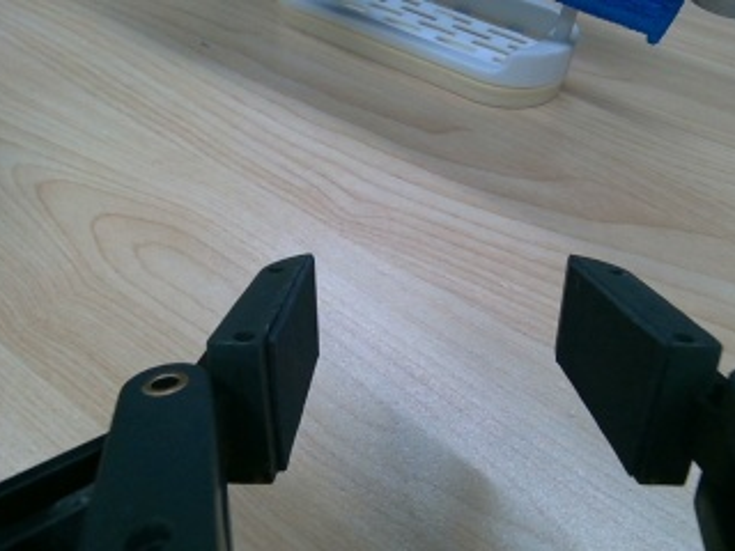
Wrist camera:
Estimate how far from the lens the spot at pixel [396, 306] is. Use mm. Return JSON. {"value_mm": 159}
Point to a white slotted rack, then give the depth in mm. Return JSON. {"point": [453, 40], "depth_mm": 234}
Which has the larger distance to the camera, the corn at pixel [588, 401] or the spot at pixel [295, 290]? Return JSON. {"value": null}
